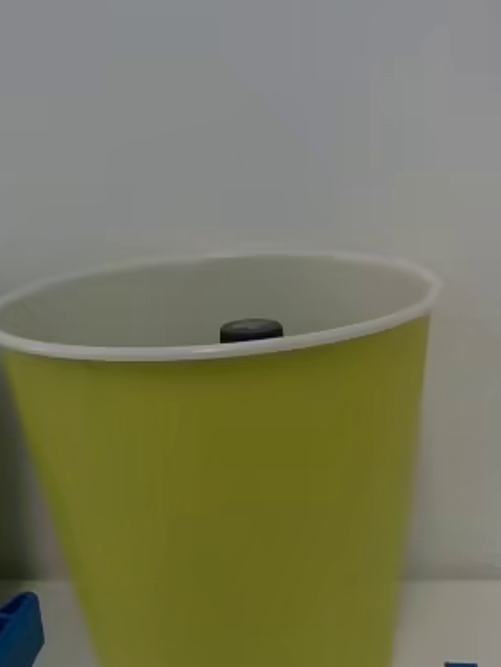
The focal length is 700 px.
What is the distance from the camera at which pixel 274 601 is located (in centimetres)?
28.3

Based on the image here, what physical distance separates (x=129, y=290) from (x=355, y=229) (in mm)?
134

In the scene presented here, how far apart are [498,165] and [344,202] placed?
0.089 meters

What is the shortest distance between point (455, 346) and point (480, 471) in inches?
3.55

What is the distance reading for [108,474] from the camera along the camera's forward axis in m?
0.269

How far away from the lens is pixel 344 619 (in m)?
0.302

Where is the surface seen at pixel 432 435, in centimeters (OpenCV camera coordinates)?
(11.8, 6.6, 44.6)

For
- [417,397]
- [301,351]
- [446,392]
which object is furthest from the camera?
[446,392]

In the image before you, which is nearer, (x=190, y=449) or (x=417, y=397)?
(x=190, y=449)

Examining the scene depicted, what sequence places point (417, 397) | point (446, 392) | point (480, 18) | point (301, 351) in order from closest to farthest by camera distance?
point (301, 351)
point (417, 397)
point (480, 18)
point (446, 392)

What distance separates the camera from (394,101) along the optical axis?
39.3 cm

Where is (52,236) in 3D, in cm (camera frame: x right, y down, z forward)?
(-11.6, -5.6, 43.2)

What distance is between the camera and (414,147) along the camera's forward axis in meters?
0.398

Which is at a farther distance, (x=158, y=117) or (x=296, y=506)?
(x=158, y=117)

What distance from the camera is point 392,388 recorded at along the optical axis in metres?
0.272

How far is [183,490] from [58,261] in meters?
0.221

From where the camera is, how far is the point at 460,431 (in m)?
0.443

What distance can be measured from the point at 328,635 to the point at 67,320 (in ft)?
0.664

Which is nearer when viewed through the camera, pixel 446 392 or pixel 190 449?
pixel 190 449

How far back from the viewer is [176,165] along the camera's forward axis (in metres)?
0.415

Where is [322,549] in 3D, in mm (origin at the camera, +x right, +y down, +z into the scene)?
(30, 89, 281)

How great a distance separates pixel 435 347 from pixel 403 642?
184mm

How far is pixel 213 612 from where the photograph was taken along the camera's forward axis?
284mm
